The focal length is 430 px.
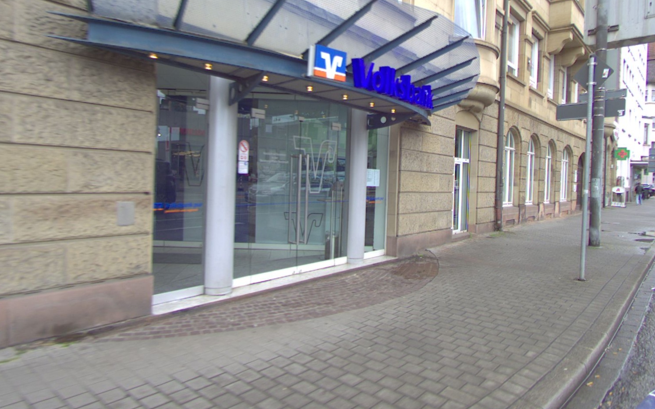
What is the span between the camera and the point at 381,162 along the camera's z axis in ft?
27.1

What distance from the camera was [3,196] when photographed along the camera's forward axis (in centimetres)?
330

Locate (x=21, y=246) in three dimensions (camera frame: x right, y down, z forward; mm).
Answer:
(-2471, 330, 3459)

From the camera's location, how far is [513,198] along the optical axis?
1379 centimetres

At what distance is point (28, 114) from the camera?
3380 millimetres

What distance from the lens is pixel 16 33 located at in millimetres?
3289

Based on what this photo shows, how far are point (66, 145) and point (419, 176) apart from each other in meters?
6.24

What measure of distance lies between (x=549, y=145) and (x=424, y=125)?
416 inches

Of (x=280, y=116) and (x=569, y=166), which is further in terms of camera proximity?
(x=569, y=166)

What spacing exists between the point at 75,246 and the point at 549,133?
16.0 meters

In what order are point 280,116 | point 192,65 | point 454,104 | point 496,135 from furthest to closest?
point 496,135, point 454,104, point 280,116, point 192,65

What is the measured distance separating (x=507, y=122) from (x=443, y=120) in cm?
418

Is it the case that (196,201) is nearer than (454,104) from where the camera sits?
Yes

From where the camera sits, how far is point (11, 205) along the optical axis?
11.0 feet

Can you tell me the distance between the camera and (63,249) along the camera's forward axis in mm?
3643

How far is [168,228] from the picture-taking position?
329 inches

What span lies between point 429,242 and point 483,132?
12.1ft

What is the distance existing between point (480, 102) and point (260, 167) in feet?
17.5

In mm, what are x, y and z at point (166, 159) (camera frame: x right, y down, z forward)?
(-3080, -823, 8195)

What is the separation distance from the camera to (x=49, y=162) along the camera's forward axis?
3.53 meters

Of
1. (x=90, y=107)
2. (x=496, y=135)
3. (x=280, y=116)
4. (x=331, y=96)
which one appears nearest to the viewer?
(x=90, y=107)

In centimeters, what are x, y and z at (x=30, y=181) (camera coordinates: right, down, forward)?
(-240, -18, 344)

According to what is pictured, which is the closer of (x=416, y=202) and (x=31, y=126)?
(x=31, y=126)
